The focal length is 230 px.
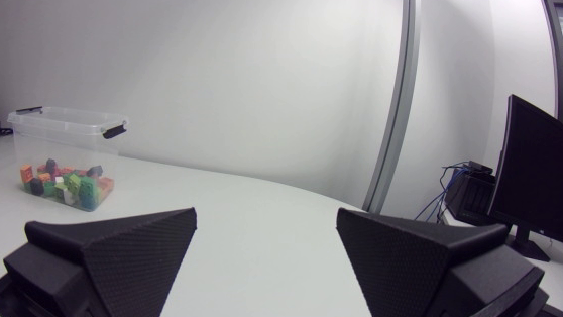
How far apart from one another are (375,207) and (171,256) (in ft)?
2.371

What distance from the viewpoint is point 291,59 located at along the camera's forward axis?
0.757 metres

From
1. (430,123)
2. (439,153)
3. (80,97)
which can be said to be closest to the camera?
(80,97)

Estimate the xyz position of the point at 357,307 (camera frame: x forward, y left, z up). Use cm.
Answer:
(28.5, -12.0, -22.8)

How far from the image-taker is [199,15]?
0.635m

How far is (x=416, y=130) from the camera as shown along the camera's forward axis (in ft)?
3.220

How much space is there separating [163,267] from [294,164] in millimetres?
795

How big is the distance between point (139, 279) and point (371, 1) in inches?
43.02

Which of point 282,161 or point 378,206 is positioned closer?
point 378,206

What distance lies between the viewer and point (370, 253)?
8.5cm

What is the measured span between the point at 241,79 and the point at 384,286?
0.755 metres

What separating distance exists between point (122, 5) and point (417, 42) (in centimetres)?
102.3

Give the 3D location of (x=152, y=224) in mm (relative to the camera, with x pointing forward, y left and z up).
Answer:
(73, 47, -25)

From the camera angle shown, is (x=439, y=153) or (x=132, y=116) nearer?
(x=132, y=116)

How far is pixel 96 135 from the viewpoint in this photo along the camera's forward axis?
0.305 metres

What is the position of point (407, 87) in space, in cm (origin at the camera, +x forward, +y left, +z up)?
(61.2, -39.2, 21.8)

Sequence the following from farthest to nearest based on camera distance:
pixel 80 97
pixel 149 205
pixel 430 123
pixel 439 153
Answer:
pixel 439 153 > pixel 430 123 > pixel 80 97 > pixel 149 205

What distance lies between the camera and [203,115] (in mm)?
735

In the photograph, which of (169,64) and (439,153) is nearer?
(169,64)

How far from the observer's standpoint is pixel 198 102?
28.30 inches

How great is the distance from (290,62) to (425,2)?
87.3cm

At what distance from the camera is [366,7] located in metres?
0.763

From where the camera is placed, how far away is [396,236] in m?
0.071
